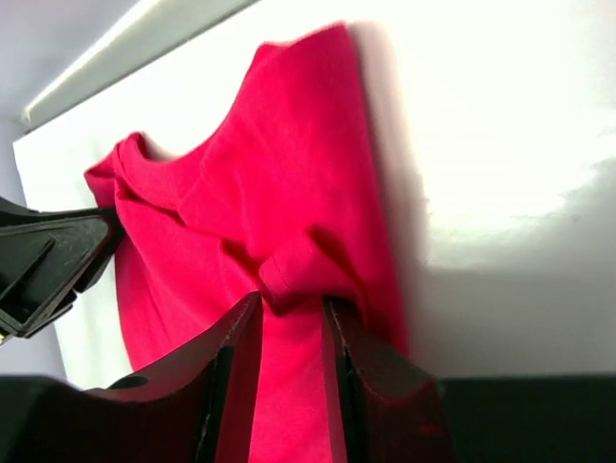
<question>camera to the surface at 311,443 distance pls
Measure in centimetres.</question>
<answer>16 cm</answer>
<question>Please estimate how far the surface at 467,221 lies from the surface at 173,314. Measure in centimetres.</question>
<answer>19 cm</answer>
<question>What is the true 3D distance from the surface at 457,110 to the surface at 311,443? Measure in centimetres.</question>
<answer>13 cm</answer>
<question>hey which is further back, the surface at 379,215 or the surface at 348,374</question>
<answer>The surface at 379,215</answer>
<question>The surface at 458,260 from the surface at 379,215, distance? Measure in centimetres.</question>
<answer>3 cm</answer>
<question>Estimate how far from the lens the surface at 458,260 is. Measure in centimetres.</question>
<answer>12 cm</answer>
